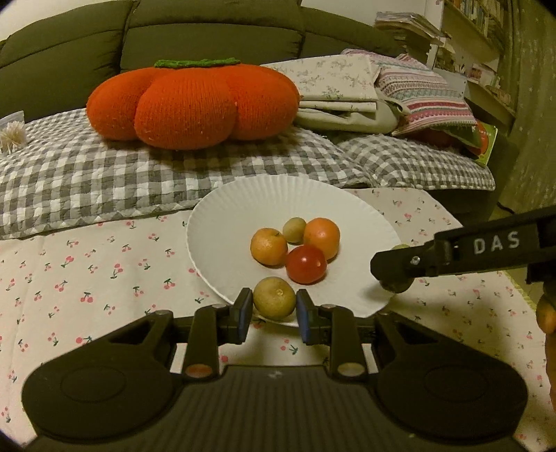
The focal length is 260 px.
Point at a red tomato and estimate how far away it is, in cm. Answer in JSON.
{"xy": [305, 261], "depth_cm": 22.0}
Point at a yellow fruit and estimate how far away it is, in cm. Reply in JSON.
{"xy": [273, 294], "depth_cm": 14.4}
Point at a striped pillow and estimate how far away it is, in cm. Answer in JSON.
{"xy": [404, 79], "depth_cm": 52.2}
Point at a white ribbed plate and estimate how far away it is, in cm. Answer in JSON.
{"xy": [225, 220], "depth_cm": 26.2}
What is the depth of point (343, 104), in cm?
49.3
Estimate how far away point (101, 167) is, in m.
0.269
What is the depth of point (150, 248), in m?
0.248
